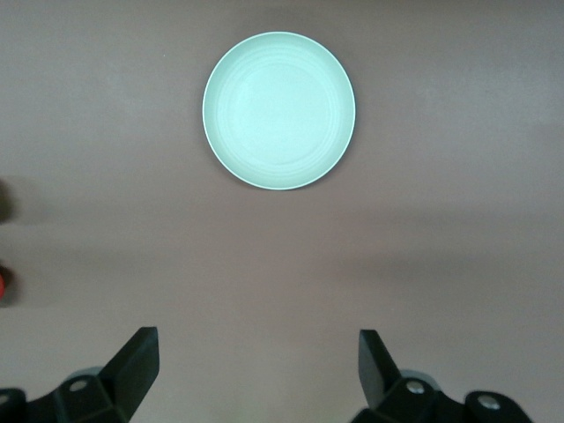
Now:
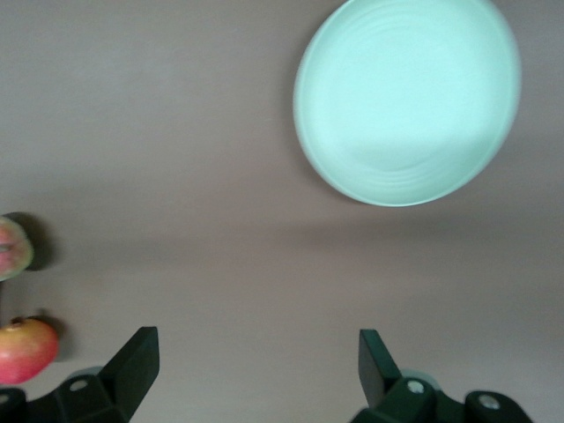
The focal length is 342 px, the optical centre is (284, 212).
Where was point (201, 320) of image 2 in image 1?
[126, 275]
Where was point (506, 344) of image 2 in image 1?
[366, 310]
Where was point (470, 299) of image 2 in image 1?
[336, 270]
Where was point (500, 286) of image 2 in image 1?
[358, 262]
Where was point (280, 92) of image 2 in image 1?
[194, 101]
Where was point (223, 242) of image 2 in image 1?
[147, 212]
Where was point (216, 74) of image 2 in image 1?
[149, 85]
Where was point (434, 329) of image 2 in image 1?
[309, 294]
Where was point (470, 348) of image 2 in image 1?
[338, 312]
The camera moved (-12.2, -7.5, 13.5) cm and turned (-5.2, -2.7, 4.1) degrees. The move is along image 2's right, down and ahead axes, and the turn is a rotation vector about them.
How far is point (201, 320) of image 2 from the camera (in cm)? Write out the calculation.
Match in image 1: (126, 275)
Lens distortion: small
Without the rotation = (126, 275) rotated by (5.2, 2.7, -4.1) degrees = (151, 253)
Shift in y = 253 − 320 = -67 px
Pixels from centre = 253 − 212 = 41 px
Depth = (focal length × move down − pixels from centre × move ahead) ÷ shift = (342 × (-7.5) − 41 × 13.5) ÷ (-67) = (-2565 − 553.5) ÷ (-67) = -3118.5 ÷ (-67) = 46.5 cm
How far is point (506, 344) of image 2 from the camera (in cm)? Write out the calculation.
Match in image 1: (366, 310)
Lens distortion: small
Without the rotation = (366, 310) rotated by (5.2, 2.7, -4.1) degrees = (387, 272)
Shift in x = 387 − 506 = -119 px
Pixels from centre = 387 − 284 = 103 px
Depth = (focal length × move right − pixels from centre × move ahead) ÷ shift = (342 × (-12.2) − 103 × 13.5) ÷ (-119) = (-4172.4 − 1390.5) ÷ (-119) = -5562.9 ÷ (-119) = 46.7 cm
